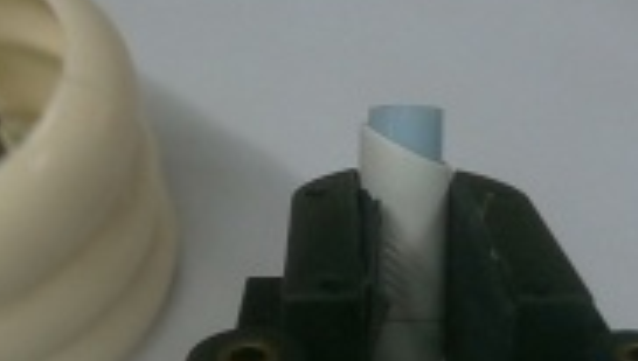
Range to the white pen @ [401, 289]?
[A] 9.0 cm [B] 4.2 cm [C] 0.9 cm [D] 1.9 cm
A
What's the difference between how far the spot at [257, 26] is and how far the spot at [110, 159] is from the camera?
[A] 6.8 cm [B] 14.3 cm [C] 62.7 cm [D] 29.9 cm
B
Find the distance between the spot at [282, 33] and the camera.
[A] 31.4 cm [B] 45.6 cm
A
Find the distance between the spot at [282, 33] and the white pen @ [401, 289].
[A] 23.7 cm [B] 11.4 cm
A
